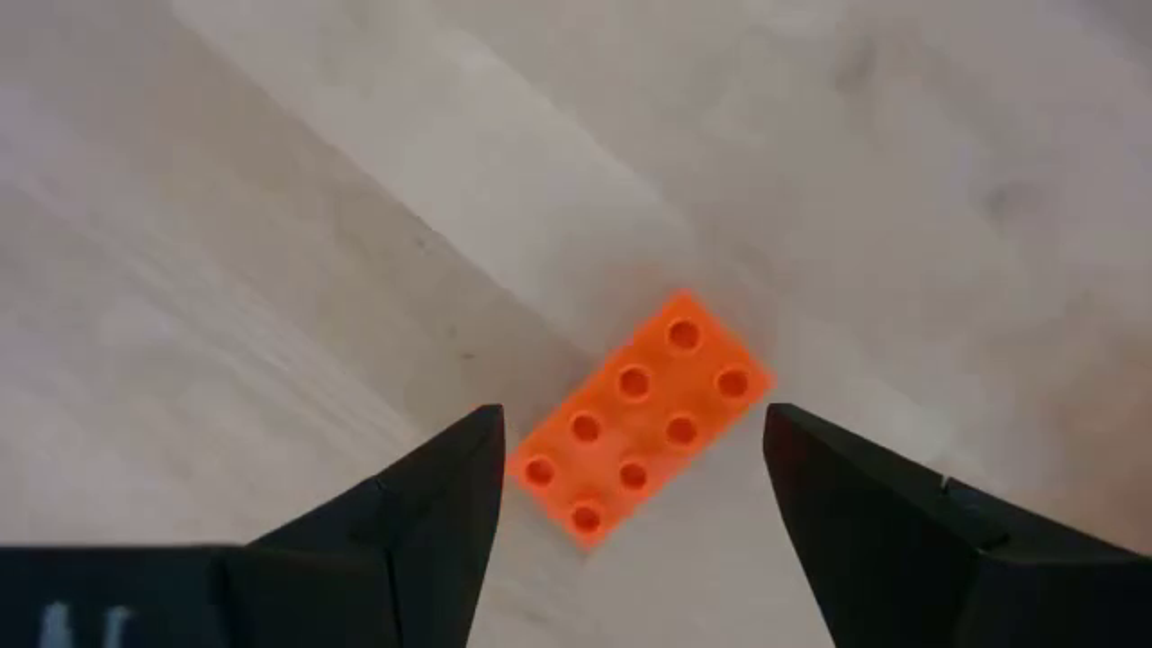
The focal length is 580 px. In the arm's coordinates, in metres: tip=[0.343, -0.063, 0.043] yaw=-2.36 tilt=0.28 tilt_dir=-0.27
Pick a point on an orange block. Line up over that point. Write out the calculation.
Orange block: at (681, 380)
Spot straight below the gripper: (640, 394)
Offset right in the image ≈ 0.009 m
Offset up in the image ≈ 0.004 m
Image right, in the arm's axes = (cos(yaw), sin(yaw)) = (cos(-2.36), sin(-2.36)) = (-0.710, -0.704)
Image up, in the arm's axes = (-sin(yaw), cos(yaw)) = (0.704, -0.710)
Move = offset right × image right + offset up × image up = 0.009 × (-0.710, -0.704) + 0.004 × (0.704, -0.710) = (-0.004, -0.009) m
New position = tip + move = (0.343, -0.063) + (-0.004, -0.009) = (0.339, -0.072) m
Distance to move = √((-0.004)² + (-0.009)²) = 0.010 m
Lined up already (within 0.02 m)? 0.010 < 0.02, so yes
